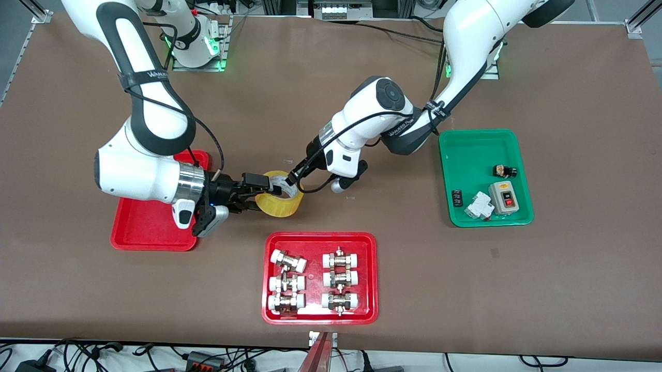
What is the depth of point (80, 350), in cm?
96.1
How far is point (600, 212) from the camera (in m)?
1.089
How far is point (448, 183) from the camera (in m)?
1.102
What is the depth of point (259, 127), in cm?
119.2
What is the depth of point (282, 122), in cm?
119.8
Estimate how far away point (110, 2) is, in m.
0.553
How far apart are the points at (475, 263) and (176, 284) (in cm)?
91.1
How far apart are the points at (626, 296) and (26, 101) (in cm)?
211.2
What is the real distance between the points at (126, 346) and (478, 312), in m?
1.022
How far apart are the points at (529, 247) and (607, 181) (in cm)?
37.2
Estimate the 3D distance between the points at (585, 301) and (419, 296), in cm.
49.1
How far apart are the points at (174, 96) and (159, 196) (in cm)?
19.5
